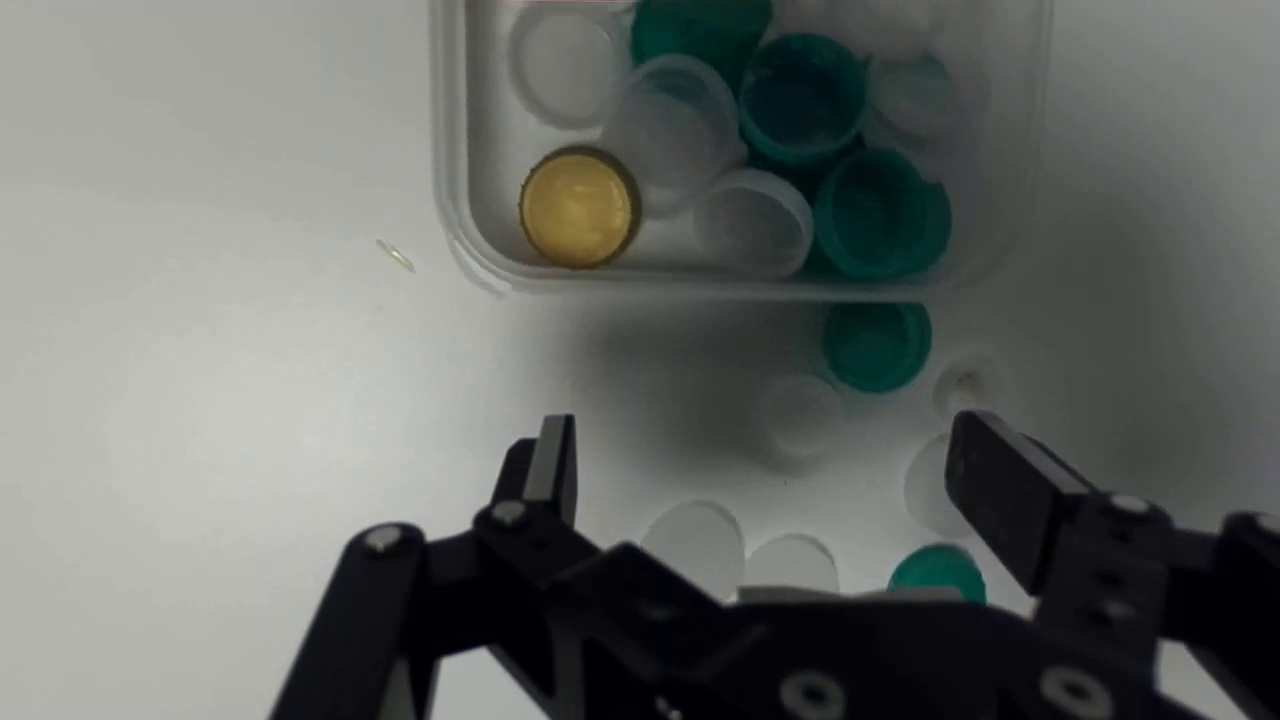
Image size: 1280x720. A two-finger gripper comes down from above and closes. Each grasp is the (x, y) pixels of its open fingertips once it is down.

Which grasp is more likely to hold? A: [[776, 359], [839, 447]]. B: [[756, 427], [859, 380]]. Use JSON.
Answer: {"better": "A", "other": "blocked"}

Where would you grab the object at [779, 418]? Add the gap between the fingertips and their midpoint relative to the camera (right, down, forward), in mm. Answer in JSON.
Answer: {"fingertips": [[766, 476], [827, 353]], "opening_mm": 52, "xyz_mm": [64, 21, 261]}

